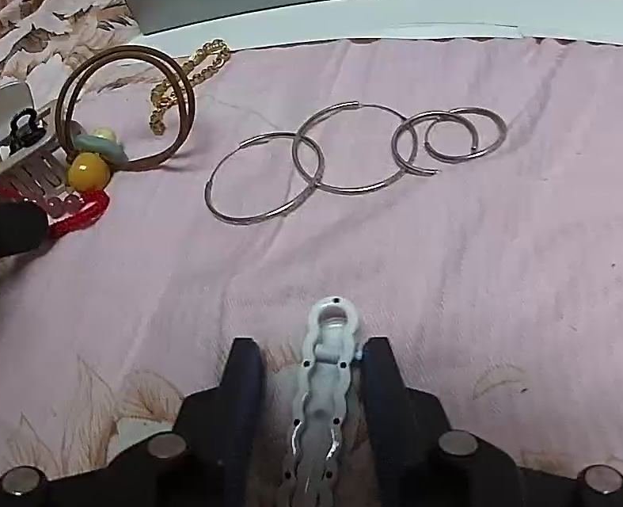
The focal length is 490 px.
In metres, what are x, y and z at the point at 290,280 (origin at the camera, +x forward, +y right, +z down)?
(0.141, -0.006, 0.008)

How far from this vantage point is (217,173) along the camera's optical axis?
0.584 ft

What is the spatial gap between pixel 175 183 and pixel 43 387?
9.0 centimetres

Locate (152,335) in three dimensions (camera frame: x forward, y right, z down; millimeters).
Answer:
(140, -48, 25)

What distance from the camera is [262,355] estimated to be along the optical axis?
0.417ft

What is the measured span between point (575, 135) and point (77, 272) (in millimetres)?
183

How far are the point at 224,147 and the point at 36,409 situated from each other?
120 millimetres

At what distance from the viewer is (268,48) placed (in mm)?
230

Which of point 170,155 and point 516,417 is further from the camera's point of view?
point 170,155

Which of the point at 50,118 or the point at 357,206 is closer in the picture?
the point at 357,206

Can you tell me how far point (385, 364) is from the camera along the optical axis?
10.6cm

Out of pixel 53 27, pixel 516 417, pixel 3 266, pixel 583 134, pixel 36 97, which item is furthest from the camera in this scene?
pixel 53 27

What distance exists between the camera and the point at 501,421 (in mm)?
100

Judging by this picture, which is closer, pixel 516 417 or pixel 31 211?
pixel 516 417

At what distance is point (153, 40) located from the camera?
282mm

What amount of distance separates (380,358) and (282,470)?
0.035 m

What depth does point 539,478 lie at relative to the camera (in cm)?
7.3

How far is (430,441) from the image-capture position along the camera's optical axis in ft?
0.271

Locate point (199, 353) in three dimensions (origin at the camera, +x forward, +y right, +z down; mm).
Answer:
(132, -31, 28)

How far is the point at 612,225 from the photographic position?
12.2 cm

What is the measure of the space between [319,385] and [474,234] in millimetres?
61

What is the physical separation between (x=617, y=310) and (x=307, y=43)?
0.184 meters

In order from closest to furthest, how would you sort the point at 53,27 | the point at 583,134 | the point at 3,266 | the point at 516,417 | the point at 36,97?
the point at 516,417, the point at 583,134, the point at 3,266, the point at 36,97, the point at 53,27
